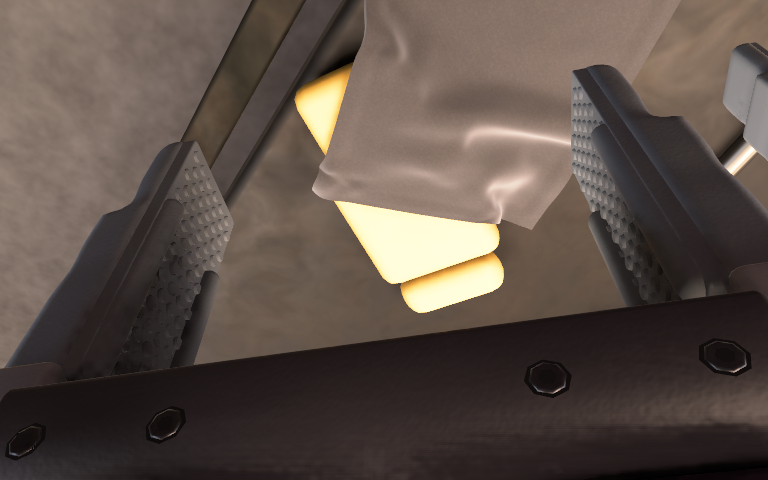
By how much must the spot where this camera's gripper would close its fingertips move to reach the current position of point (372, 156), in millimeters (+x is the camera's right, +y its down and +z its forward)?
(-11, -48, 338)

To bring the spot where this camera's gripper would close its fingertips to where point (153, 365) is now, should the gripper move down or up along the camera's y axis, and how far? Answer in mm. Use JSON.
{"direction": "down", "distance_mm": 47}

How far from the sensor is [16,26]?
125.6 cm

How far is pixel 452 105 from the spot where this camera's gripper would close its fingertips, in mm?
334

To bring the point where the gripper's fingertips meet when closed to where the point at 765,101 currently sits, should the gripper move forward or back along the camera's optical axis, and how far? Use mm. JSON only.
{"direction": "forward", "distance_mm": 72}

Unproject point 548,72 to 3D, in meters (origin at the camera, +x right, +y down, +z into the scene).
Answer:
(0.138, -0.140, 0.482)

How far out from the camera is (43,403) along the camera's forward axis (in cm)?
7.2

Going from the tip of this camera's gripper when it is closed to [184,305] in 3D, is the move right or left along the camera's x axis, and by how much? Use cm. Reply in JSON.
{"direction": "left", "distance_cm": 4.6}

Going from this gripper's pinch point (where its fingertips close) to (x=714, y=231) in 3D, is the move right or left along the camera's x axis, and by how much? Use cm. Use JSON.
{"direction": "right", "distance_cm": 4.8}

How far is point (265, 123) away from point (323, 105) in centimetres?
98.5

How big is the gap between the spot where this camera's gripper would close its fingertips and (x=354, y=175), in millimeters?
355

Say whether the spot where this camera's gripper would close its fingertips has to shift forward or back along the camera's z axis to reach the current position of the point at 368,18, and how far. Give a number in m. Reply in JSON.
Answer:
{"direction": "forward", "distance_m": 0.279}

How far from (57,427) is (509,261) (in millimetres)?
578

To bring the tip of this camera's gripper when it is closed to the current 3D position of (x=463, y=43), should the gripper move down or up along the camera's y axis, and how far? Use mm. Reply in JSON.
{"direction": "up", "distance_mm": 136}

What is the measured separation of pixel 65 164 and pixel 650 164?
64.36 inches

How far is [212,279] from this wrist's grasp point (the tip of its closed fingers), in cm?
5.5

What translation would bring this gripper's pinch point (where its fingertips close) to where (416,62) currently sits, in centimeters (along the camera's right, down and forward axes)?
(2.5, -11.7, 30.1)

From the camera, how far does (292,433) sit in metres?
0.062

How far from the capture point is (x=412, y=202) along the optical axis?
52.3 centimetres

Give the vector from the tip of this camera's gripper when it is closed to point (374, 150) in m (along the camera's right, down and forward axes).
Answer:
(-0.009, -0.053, 0.335)
